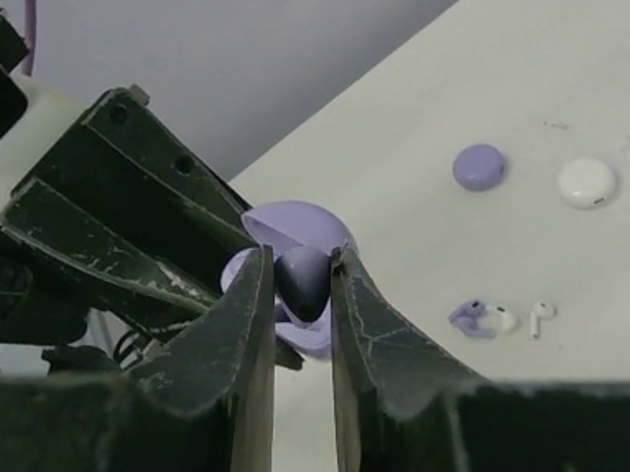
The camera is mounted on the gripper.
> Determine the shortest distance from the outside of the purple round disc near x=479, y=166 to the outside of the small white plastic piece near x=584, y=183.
5 centimeters
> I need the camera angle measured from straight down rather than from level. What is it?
45°
